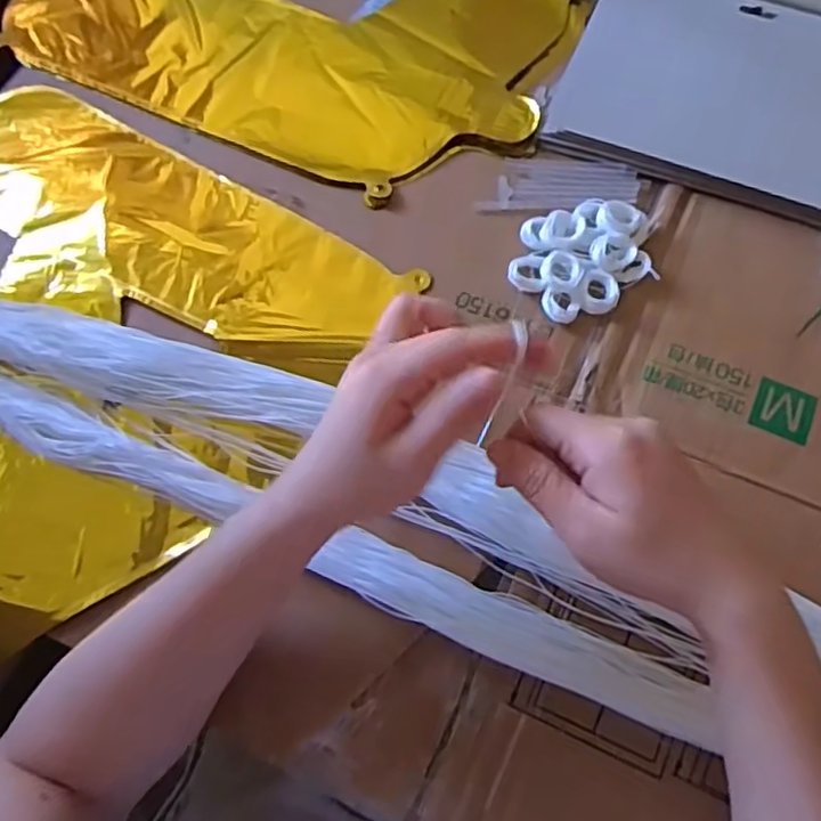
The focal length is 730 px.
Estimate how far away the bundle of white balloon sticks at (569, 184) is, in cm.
48.5
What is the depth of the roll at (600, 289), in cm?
45.1
